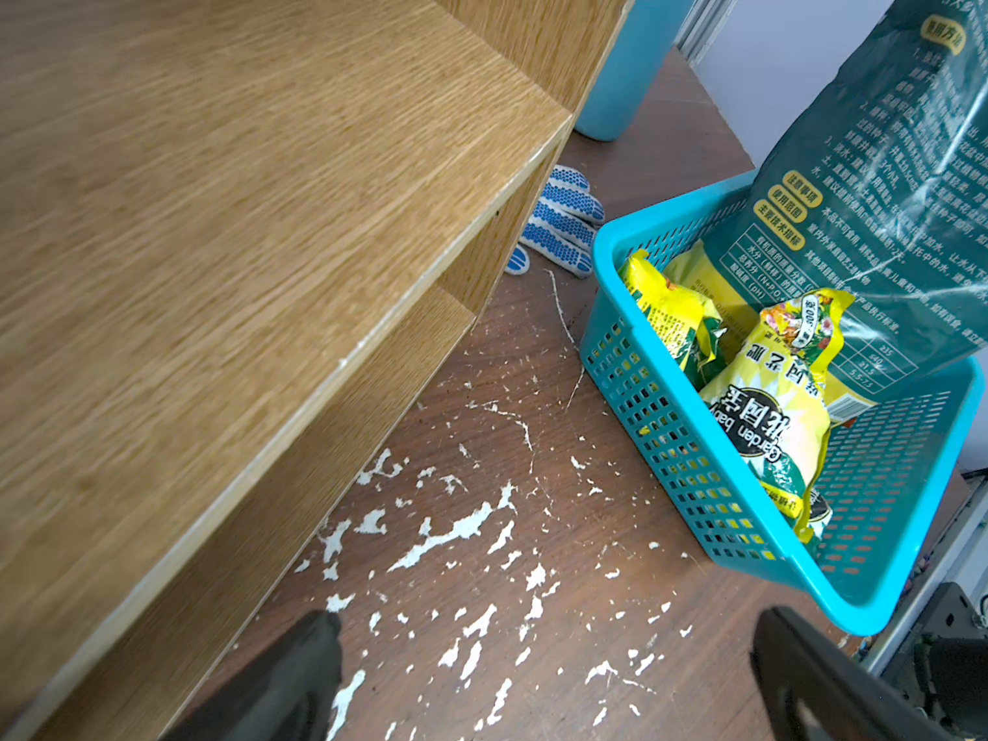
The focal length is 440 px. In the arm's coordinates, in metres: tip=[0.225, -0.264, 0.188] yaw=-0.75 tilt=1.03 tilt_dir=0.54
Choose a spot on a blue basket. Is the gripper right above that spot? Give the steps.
Blue basket: pixel (892, 456)
Spot straight below the gripper: (406, 636)
Error right in the image ≈ 0.349 m
Error up in the image ≈ 0.116 m
Image right, in the arm's axes = (cos(yaw), sin(yaw)) = (cos(-0.75), sin(-0.75)) = (0.732, -0.682)
Image up, in the arm's axes = (-sin(yaw), cos(yaw)) = (0.682, 0.732)
Move = error right · image right + error up · image up = 0.349 · (0.732, -0.682) + 0.116 · (0.682, 0.732) = (0.335, -0.153) m
Goal = tip + move = (0.225, -0.264) + (0.335, -0.153) = (0.560, -0.417) m
Distance to move = √(0.335² + (-0.153)²) = 0.368 m
Lined up (within 0.02 m)? 0.368 ≥ 0.02, so no
